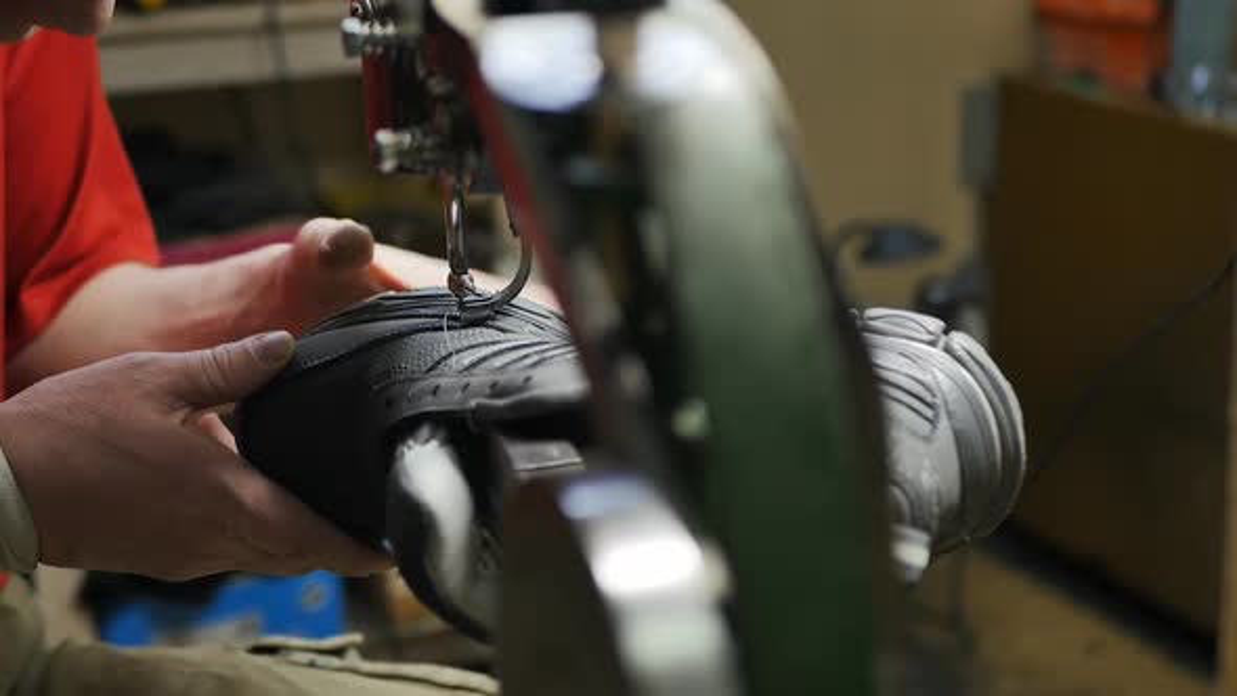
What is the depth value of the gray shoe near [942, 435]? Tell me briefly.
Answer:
1002 mm, roughly.
